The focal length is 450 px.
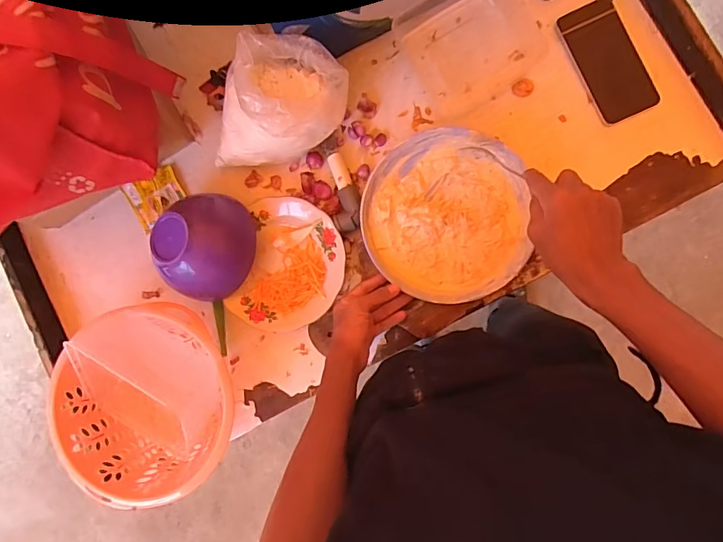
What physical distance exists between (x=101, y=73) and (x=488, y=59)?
18.87 inches

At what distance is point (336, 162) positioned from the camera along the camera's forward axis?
0.621 meters

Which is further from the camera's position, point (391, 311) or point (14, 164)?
point (391, 311)

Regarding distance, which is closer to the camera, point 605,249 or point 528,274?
point 605,249

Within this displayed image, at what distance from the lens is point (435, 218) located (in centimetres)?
58.1

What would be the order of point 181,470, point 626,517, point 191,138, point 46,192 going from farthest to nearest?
point 191,138 → point 181,470 → point 46,192 → point 626,517

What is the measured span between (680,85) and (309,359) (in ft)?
1.997

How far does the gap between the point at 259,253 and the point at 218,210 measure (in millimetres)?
87

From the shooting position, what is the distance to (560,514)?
359mm

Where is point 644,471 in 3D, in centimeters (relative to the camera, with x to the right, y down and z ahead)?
(22.0, 15.6, 34.7)

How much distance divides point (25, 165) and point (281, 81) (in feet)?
0.989

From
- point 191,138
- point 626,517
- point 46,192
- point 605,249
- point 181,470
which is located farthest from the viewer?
point 191,138

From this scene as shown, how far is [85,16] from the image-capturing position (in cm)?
46.2

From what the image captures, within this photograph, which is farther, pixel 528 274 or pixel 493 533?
pixel 528 274

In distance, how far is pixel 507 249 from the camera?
1.893ft

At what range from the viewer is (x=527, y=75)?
0.609 metres

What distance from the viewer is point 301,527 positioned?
1.121ft

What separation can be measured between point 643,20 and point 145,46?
698 millimetres

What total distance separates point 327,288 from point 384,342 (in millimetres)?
109

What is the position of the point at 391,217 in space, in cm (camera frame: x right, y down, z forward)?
(4.0, -7.2, 59.8)

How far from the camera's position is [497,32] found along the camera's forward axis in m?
0.617

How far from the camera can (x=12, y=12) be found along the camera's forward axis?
1.311 feet

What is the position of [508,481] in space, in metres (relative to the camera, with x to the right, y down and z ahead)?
(0.122, 0.175, 0.372)
